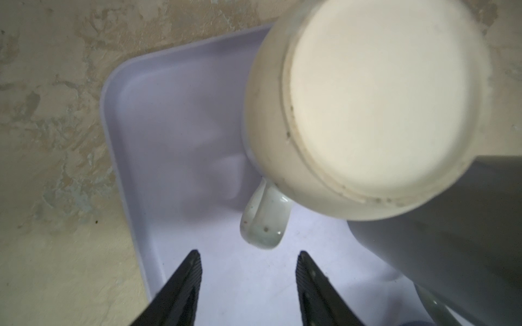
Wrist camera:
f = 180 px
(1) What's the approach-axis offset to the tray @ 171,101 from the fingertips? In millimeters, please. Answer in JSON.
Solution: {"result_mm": 86}
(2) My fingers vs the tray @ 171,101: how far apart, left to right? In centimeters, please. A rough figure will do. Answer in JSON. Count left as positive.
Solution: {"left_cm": 6}
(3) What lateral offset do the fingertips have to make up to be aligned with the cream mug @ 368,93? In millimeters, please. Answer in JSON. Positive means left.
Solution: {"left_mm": -37}
